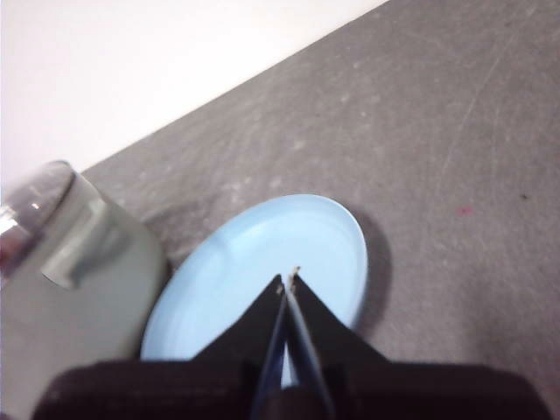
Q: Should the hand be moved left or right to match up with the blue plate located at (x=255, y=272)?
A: Hmm, left.
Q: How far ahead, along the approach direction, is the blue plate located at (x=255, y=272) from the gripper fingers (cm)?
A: Roughly 19.2 cm.
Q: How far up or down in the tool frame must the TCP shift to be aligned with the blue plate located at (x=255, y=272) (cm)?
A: Move the gripper 10.8 cm down.
